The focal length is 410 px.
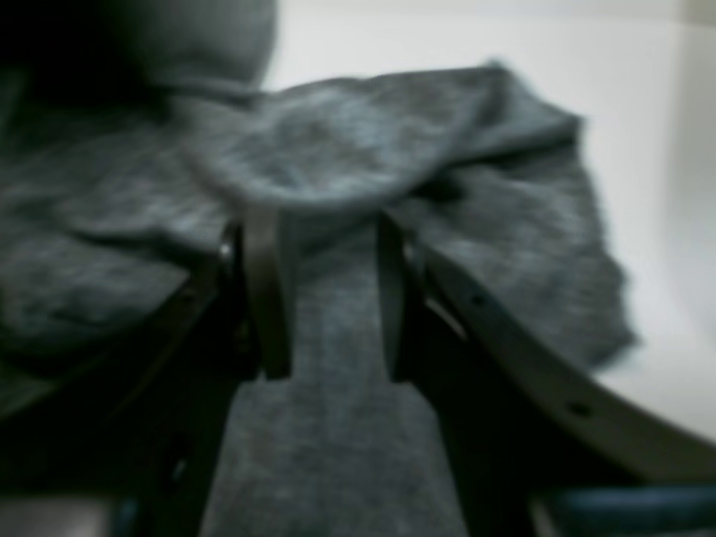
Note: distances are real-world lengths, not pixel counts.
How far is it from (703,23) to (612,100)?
0.077 m

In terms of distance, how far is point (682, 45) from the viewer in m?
0.203

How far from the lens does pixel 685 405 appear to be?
0.161 metres

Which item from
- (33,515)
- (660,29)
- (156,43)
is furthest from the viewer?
(660,29)

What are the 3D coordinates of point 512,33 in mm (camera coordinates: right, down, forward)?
(68, -105, 186)

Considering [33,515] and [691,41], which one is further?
[691,41]

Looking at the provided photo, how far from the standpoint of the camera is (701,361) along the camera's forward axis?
16.6 cm

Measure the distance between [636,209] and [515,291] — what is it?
0.243ft

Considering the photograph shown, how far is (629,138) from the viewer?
185 millimetres

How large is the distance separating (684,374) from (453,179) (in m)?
0.117

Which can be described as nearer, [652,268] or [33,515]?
[33,515]

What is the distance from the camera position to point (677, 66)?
200 mm

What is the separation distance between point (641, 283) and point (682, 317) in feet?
0.066

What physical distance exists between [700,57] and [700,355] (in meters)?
0.144

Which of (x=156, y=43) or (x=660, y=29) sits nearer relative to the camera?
(x=156, y=43)

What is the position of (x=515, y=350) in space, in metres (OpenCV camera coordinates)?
(0.024, 0.013, 0.065)

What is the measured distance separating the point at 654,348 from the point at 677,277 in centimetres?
3.3

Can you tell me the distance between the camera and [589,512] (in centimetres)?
4.1

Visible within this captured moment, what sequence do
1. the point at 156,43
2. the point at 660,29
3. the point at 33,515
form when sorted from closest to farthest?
1. the point at 33,515
2. the point at 156,43
3. the point at 660,29

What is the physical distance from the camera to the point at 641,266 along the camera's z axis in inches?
6.80

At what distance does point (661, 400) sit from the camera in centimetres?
16.0

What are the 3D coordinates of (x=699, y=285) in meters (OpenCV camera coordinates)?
(0.140, 0.007, 0.175)

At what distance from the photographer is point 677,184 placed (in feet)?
0.607
